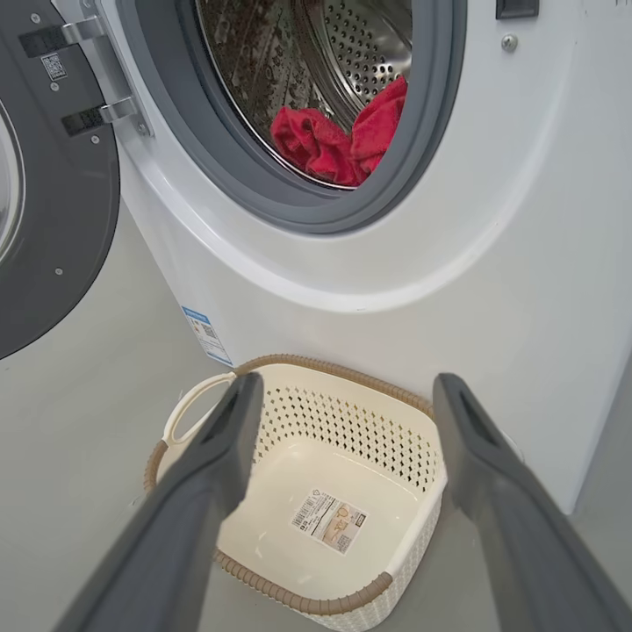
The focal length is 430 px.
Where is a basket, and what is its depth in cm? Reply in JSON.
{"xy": [328, 527], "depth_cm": 49.5}
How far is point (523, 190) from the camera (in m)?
0.253
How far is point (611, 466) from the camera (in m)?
0.488
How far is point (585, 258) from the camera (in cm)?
25.5
